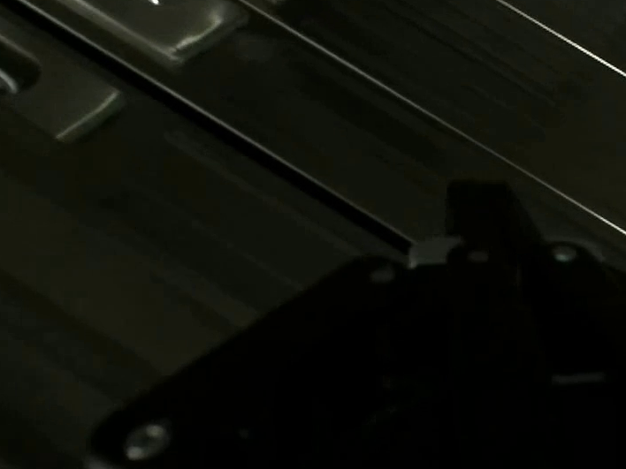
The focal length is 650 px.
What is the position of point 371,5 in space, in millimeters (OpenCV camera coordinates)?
(33, -130, 362)

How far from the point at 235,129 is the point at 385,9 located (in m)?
0.14

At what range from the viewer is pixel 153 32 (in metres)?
0.29

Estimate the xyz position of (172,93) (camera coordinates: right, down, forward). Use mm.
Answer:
(-57, -59, 274)

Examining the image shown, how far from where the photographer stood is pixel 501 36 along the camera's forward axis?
0.39 m

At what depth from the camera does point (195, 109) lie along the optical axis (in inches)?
10.74

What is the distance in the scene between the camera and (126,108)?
0.26 metres

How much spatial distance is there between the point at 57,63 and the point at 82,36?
0.064 feet

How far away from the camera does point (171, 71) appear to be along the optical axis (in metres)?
0.28

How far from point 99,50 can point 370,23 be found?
0.14 m

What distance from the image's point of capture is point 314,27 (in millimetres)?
331

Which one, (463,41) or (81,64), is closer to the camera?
(81,64)

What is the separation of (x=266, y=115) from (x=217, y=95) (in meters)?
0.02

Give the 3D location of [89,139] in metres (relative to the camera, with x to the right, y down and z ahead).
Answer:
(-0.081, -0.035, 0.248)

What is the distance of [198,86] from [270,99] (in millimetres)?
31

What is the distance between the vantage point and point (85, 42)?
0.907 feet

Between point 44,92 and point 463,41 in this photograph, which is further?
point 463,41

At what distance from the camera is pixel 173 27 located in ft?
0.97

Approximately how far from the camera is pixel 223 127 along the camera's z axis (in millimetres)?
272

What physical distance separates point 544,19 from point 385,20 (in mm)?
132
